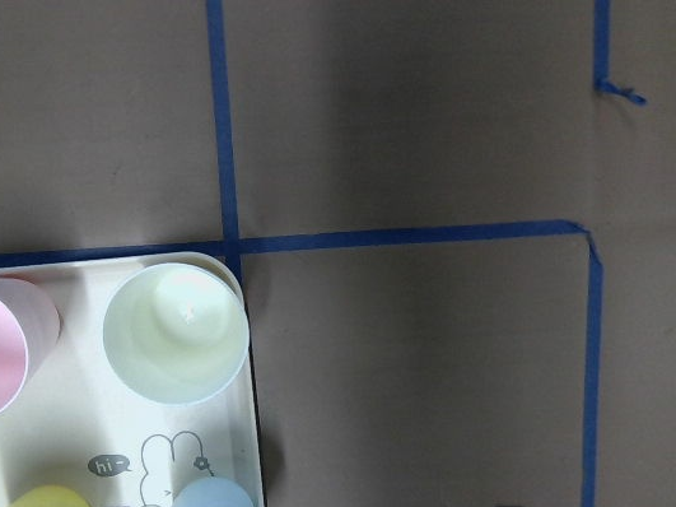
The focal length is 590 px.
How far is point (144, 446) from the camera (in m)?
0.38
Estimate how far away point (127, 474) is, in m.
0.38
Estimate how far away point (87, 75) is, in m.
0.34
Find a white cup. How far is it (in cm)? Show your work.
Pixel: (176, 325)
Opposite edges: (103, 334), (248, 334)
Size in the image = 248 - 103 = 145 px
Real size ≈ 8.2 cm
Depth = focal length × real size / size in the image = 590 × 8.2 / 145 = 33.4 cm
